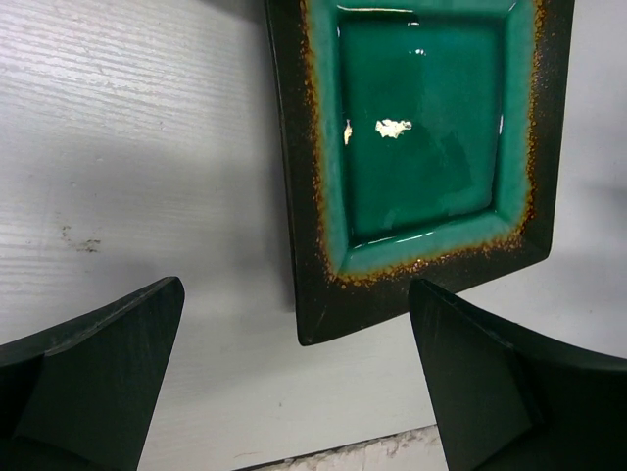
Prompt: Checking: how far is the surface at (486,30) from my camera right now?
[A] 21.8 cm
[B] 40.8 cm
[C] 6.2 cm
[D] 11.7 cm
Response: A

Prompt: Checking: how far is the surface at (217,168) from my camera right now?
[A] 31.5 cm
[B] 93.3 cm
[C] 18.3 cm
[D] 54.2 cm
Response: C

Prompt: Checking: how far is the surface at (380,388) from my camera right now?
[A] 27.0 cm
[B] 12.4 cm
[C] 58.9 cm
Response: A

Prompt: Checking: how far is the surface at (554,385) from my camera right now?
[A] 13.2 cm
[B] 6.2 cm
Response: B

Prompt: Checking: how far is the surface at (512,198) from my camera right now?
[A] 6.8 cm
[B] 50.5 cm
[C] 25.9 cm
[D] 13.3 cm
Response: C

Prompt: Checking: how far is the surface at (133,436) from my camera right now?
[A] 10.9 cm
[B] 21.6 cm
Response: A

